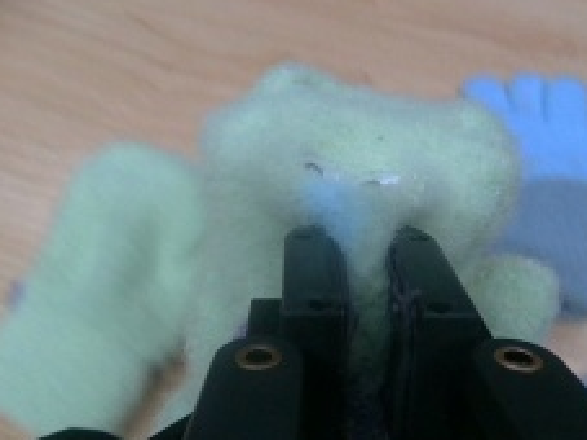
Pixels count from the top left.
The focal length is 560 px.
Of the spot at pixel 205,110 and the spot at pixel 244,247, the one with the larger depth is the spot at pixel 205,110.
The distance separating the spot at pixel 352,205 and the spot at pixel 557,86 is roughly 22cm.
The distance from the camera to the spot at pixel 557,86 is 26cm.
